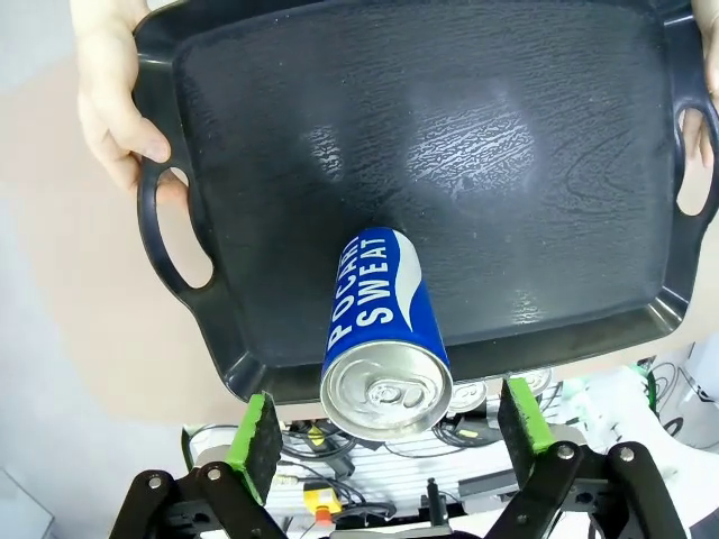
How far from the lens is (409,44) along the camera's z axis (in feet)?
0.756

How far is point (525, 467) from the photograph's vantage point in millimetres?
95

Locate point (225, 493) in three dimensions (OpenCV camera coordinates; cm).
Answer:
(-3.4, 5.6, 8.9)

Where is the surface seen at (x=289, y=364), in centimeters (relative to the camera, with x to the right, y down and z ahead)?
(-5.9, 7.7, 33.9)

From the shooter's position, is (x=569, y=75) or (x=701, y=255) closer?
(x=569, y=75)

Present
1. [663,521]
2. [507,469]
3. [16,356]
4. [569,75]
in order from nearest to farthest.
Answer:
[663,521] < [569,75] < [507,469] < [16,356]

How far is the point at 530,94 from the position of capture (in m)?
0.239

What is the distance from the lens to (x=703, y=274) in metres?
0.488

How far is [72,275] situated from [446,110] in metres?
0.556

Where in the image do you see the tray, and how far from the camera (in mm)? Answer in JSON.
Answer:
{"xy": [507, 147], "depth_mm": 257}

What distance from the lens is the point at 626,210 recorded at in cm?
26.9

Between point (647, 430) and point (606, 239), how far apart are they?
0.542 meters

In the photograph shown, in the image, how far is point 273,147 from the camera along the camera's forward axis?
0.860ft

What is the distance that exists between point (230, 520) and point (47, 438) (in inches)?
120.48

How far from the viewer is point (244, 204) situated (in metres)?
0.280

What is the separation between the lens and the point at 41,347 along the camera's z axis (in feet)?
5.514

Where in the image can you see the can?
[382,336]

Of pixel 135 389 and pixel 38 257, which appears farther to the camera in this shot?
pixel 135 389

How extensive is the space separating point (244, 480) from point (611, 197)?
30.2 centimetres
